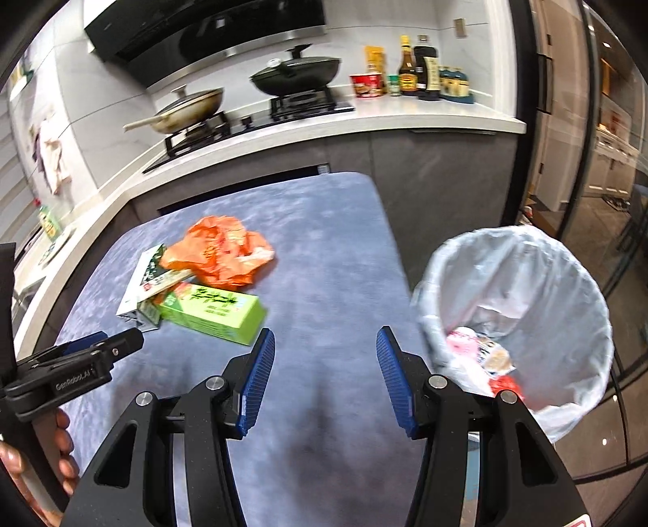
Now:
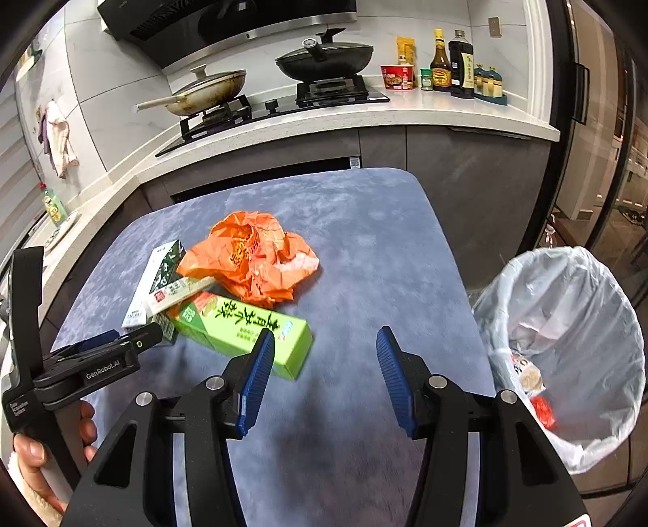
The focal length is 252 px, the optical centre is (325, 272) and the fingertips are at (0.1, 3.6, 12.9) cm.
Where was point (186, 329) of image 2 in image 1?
[168, 313]
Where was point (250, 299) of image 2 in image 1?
[217, 284]
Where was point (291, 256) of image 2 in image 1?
[251, 250]
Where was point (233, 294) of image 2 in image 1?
[204, 282]
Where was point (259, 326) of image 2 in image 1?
[222, 302]
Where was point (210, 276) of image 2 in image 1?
[187, 268]
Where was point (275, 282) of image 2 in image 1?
[236, 270]
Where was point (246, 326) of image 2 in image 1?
[212, 303]
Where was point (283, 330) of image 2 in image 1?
[238, 304]
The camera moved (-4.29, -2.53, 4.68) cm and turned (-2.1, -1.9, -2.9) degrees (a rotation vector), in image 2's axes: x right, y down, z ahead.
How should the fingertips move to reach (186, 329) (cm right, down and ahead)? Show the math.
In image 1: (168, 313)
Lens distortion: noticeable, but triangulation still works here
Corrected for the turn = (168, 313) rotated by (2.1, 1.9, 2.9) degrees = (178, 295)
Shift in y = 295 - 329 = -34 px
Pixels from centre = 295 - 272 = 23 px
Depth = (focal length * move down - pixels from centre * move ahead) / shift = (252 * (-2.53) - 23 * 4.68) / (-34) = (-637.56 - 107.64) / (-34) = -745.2 / (-34) = 21.9 cm
Right of the camera ≈ -13.9 cm
Down from the camera ≈ 5.7 cm
Offset = (right, down, depth) - fingertips = (-13.9, 5.7, 21.9) - (0.1, 3.6, 12.9) = (-14.0, 2.1, 9.0) cm
Between the fingers? no
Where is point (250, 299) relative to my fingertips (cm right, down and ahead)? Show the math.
In image 1: (217, 284)
Lens distortion: small
Corrected for the turn = (217, 284) rotated by (2.1, 1.9, 2.9) degrees = (227, 269)
Shift in y = 269 - 299 = -30 px
Pixels from centre = 269 - 272 = -3 px
Depth = (focal length * move down - pixels from centre * move ahead) / shift = (252 * (-2.53) - (-3) * 4.68) / (-30) = (-637.56 - (-14.04)) / (-30) = -623.52 / (-30) = 20.8 cm
Right of the camera ≈ -6.4 cm
Down from the camera ≈ 2.3 cm
Offset = (right, down, depth) - fingertips = (-6.4, 2.3, 20.8) - (0.1, 3.6, 12.9) = (-6.5, -1.3, 7.9) cm
Between the fingers? no
